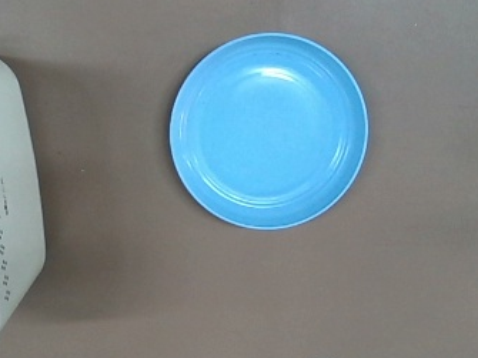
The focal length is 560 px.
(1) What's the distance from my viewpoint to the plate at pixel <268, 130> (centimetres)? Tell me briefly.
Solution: 56.6 centimetres, roughly.
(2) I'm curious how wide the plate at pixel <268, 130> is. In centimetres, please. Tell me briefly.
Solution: I'd put it at 19.9 centimetres.
